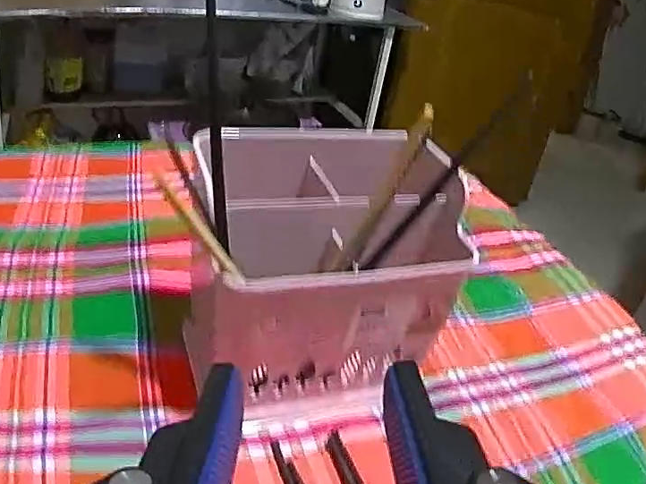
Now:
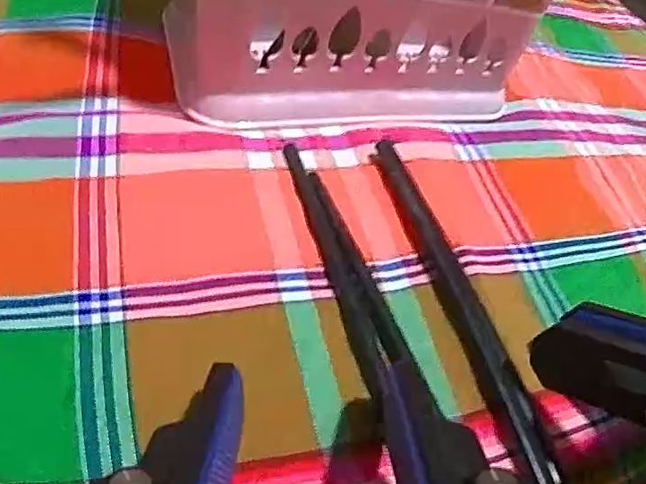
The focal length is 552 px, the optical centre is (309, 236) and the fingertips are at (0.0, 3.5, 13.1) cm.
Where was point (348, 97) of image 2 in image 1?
[311, 403]
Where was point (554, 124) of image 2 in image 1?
[458, 392]
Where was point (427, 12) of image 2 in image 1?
[358, 350]
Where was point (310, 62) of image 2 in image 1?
[285, 388]
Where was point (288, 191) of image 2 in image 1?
[274, 471]
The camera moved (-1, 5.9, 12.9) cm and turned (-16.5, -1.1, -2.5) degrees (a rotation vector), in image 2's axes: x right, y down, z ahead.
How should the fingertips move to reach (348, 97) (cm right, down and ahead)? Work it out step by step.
Same point in image 1: (311, 403)
Lens distortion: too large to triangulate
Depth ~ 20.5 cm
Right of the camera = (x - centre x) * depth / focal length = (348 - 309) * 20.5 / 552 = 1.4 cm
Down from the camera = (y - centre y) * depth / focal length = (97 - 236) * 20.5 / 552 = -5.2 cm
From the fingertips = (right, down, depth) - fingertips = (1.4, -5.2, 20.5) - (0.0, 3.5, 13.1) = (1.4, -8.7, 7.4) cm
Would the fingertips close on that exact spot? no
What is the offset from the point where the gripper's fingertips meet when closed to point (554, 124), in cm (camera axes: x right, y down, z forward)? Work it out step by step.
Same point in image 1: (458, 392)
Lens distortion: too large to triangulate
Depth ~ 23.6 cm
Right of the camera ~ 11.5 cm
Down from the camera ~ -5.2 cm
From the fingertips = (right, down, depth) - fingertips = (11.5, -5.2, 23.6) - (0.0, 3.5, 13.1) = (11.5, -8.7, 10.5) cm
Would the fingertips close on that exact spot? no
